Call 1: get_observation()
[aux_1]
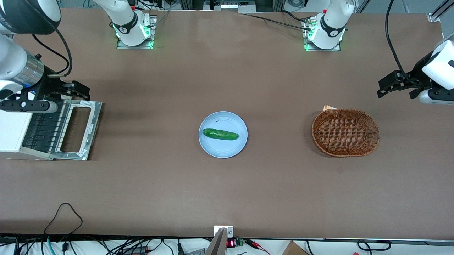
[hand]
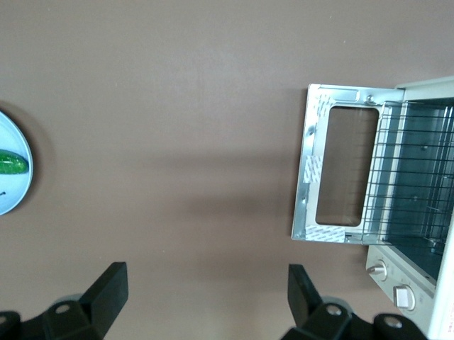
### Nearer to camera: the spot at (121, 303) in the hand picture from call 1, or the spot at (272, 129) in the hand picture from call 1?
the spot at (121, 303) in the hand picture from call 1

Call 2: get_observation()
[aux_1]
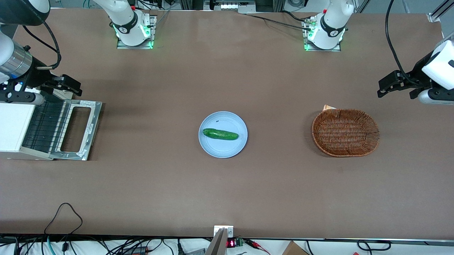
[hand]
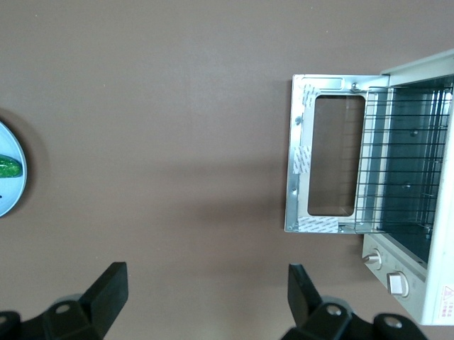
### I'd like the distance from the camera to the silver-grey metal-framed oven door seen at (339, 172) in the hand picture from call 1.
53.7 cm

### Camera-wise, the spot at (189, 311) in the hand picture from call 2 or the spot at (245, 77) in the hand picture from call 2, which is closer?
the spot at (245, 77) in the hand picture from call 2

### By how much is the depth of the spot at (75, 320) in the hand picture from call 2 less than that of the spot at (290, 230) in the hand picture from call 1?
47.2 cm

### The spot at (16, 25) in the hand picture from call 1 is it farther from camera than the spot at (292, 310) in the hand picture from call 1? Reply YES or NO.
YES

